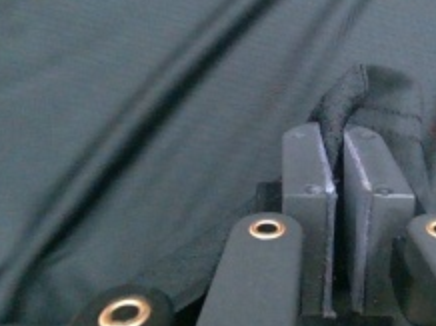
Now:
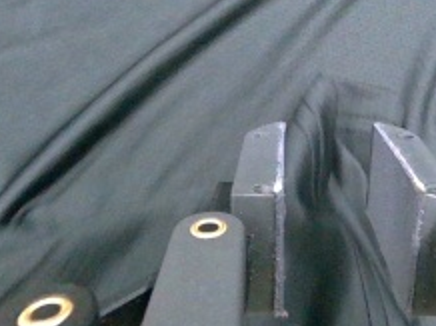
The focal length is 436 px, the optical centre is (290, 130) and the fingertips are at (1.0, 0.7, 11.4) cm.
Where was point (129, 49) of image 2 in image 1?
[138, 70]
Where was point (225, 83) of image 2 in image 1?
[243, 98]
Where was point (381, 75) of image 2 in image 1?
[415, 68]
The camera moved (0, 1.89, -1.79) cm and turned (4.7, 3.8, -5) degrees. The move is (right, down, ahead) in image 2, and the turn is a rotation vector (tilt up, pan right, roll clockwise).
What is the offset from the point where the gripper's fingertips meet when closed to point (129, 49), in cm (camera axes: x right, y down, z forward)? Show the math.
Same point in image 1: (138, 70)
Lens distortion: small
Without the rotation = (138, 70) rotated by (-4.7, -3.8, 5) degrees = (111, 91)
Parallax in y = 91 - 49 = 42 px
Pixels from centre = 91 - 130 = -39 px
Depth = (focal length * move down - pixels from centre * move ahead) / parallax = (436 * 1.89 - (-39) * (-1.79)) / 42 = (824.04 - 69.81) / 42 = 754.23 / 42 = 18.0 cm
Right of the camera = (x - centre x) * depth / focal length = (129 - 290) * 18.0 / 436 = -6.6 cm
Down from the camera = (y - centre y) * depth / focal length = (49 - 130) * 18.0 / 436 = -3.3 cm
Offset = (right, down, depth) - fingertips = (-6.6, -3.3, 18.0) - (1.0, 0.7, 11.4) = (-7.6, -4.0, 6.6) cm
Between the fingers? no
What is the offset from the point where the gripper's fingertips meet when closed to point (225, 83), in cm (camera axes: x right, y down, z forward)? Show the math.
Same point in image 1: (243, 98)
Lens distortion: small
Without the rotation = (243, 98) rotated by (-4.7, -3.8, 5) degrees = (215, 128)
Parallax in y = 128 - 83 = 45 px
Pixels from centre = 128 - 130 = -2 px
Depth = (focal length * move down - pixels from centre * move ahead) / parallax = (436 * 1.89 - (-2) * (-1.79)) / 45 = (824.04 - 3.58) / 45 = 820.46 / 45 = 18.2 cm
Right of the camera = (x - centre x) * depth / focal length = (225 - 290) * 18.2 / 436 = -2.7 cm
Down from the camera = (y - centre y) * depth / focal length = (83 - 130) * 18.2 / 436 = -2.0 cm
Offset = (right, down, depth) - fingertips = (-2.7, -2.0, 18.2) - (1.0, 0.7, 11.4) = (-3.7, -2.7, 6.8) cm
Between the fingers? no
